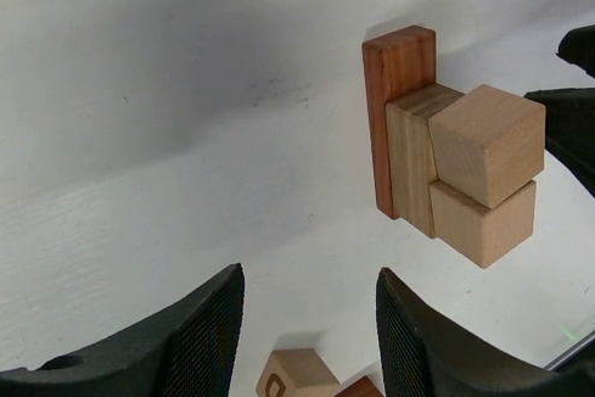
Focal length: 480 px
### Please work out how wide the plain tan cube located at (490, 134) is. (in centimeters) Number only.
4.6

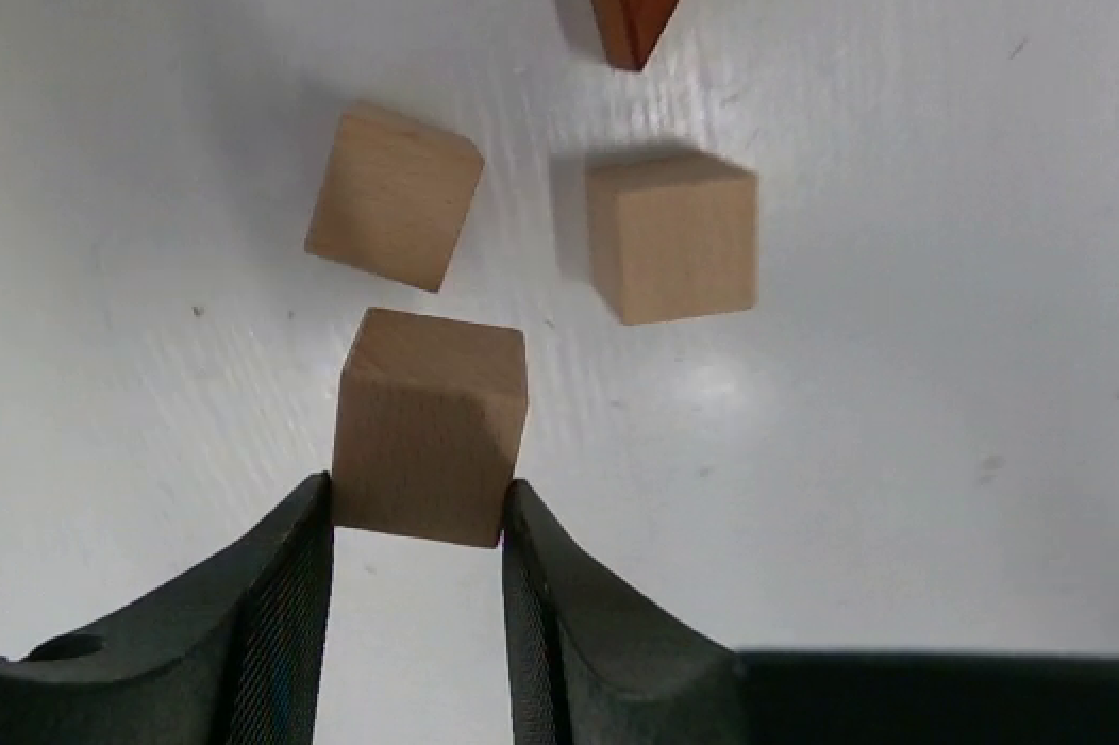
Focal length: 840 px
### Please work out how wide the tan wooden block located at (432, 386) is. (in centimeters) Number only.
2.9

